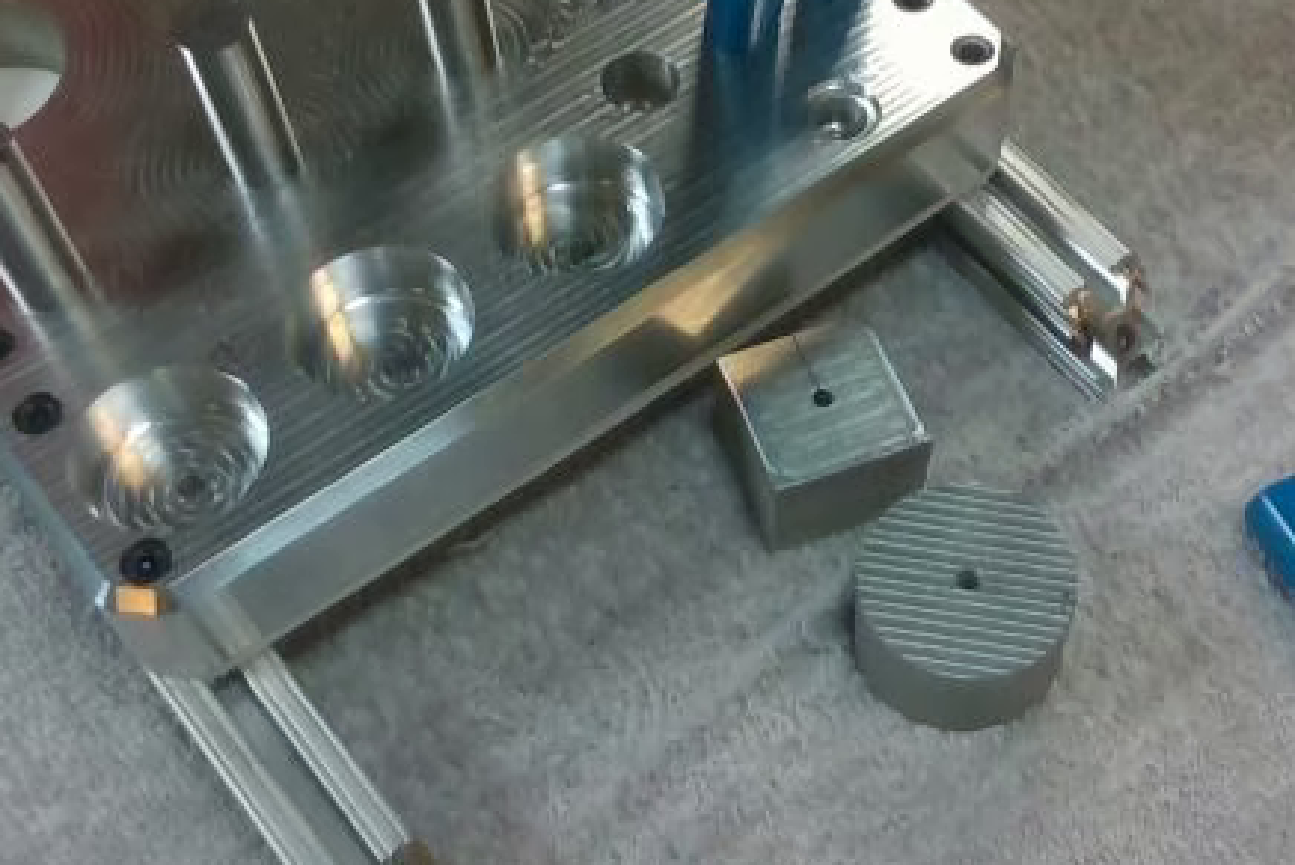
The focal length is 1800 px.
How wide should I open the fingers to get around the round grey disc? 1.9 in
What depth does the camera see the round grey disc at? 15.6 in
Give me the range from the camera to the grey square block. 16.4 in
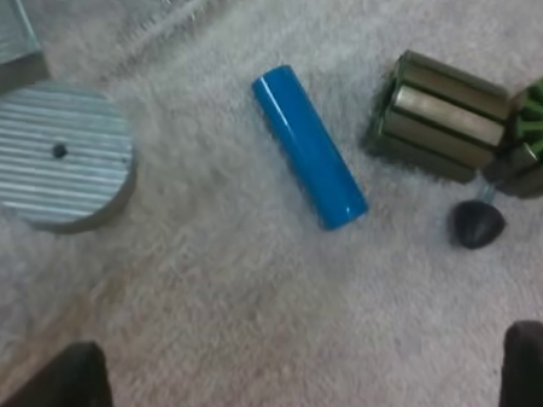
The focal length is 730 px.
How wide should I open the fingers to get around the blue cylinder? 0.7 in
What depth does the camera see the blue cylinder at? 10.9 in
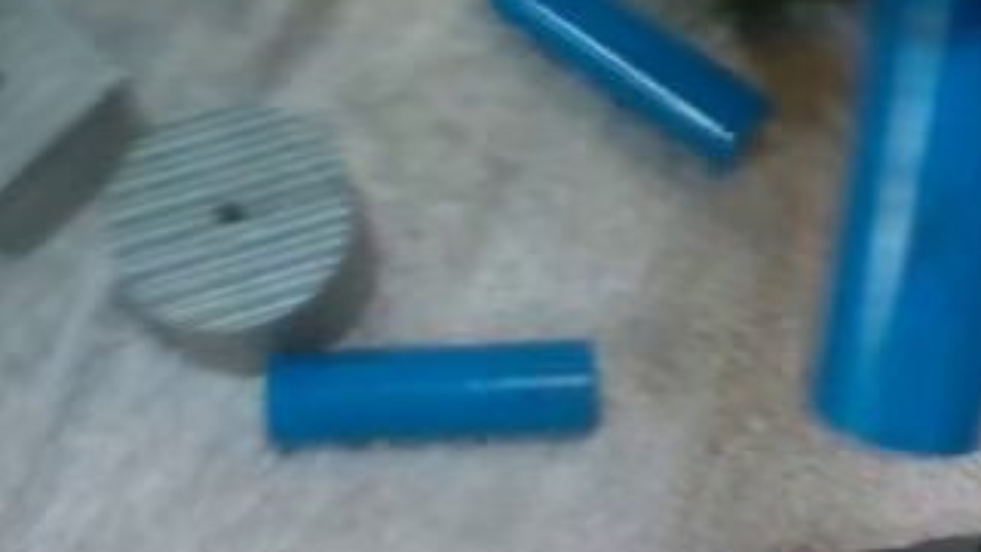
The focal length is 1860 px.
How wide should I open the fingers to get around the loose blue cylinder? 0.7 in
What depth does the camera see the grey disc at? 14.2 in
